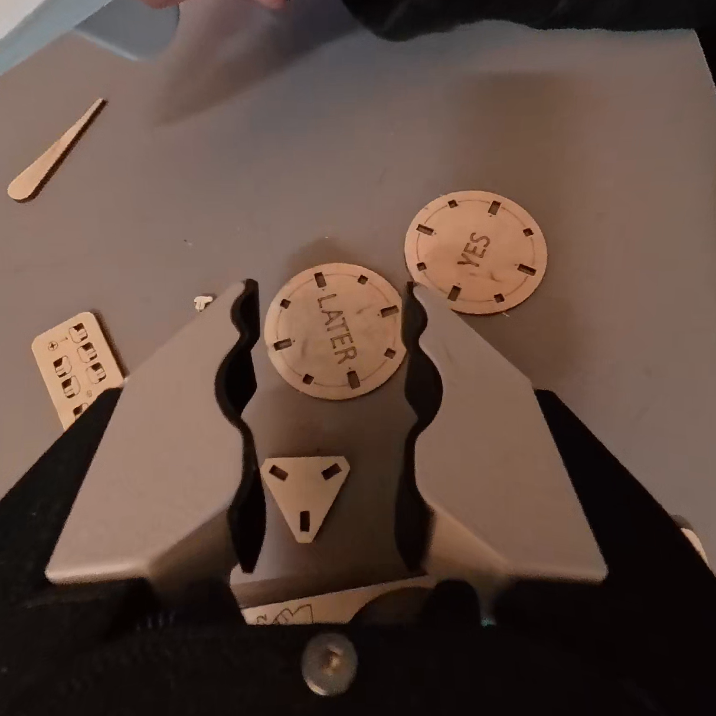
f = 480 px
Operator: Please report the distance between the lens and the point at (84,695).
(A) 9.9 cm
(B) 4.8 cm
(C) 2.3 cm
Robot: (B) 4.8 cm
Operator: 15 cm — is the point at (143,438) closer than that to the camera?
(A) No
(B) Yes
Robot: (B) Yes
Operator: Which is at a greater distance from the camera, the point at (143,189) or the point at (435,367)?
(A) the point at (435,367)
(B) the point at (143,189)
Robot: (B) the point at (143,189)
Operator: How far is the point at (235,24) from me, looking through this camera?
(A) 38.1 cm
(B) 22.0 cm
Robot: (B) 22.0 cm
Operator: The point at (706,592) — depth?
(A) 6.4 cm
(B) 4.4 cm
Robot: (A) 6.4 cm
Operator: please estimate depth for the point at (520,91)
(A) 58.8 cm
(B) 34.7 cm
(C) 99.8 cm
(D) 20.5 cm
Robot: (D) 20.5 cm
